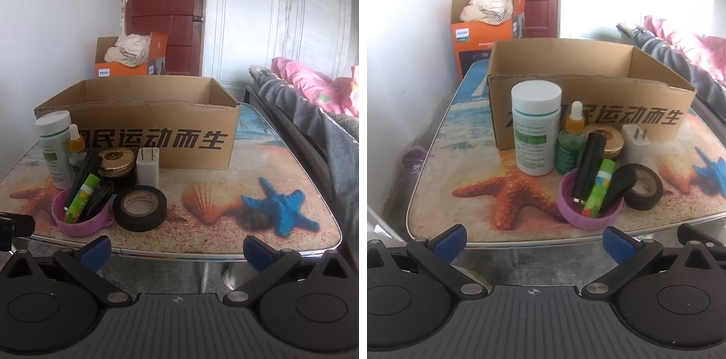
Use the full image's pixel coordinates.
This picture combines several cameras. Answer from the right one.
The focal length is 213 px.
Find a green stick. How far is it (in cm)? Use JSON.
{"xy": [596, 189], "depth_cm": 20.5}
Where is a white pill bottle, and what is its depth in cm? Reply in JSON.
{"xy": [535, 130], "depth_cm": 20.7}
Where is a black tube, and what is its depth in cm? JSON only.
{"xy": [589, 168], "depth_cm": 21.3}
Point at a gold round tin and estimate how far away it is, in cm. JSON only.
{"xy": [610, 139], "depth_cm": 24.2}
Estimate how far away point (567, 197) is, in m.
0.220
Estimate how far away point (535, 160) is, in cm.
23.9
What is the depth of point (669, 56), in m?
0.590
